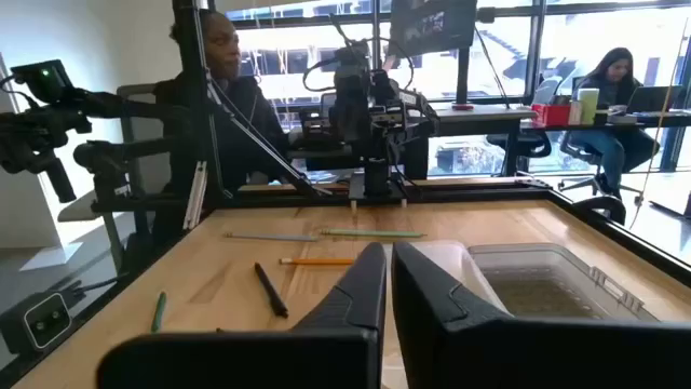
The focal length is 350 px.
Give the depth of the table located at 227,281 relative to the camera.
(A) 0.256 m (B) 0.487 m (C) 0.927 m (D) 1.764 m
B
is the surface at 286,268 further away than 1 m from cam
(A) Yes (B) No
B
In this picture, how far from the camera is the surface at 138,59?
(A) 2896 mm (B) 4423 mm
A
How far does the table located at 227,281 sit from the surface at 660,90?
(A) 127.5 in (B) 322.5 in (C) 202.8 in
A
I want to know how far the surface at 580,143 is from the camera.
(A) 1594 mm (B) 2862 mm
B
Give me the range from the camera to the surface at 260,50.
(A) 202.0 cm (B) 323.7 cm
B
